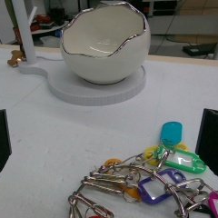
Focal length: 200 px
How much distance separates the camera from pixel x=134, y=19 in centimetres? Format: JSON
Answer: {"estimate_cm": 30.1}
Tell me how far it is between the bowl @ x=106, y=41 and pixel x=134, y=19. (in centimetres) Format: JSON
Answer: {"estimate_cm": 6.0}
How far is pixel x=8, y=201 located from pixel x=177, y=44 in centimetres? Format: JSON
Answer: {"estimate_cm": 249.0}
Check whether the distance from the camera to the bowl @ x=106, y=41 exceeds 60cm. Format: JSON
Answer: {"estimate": false}
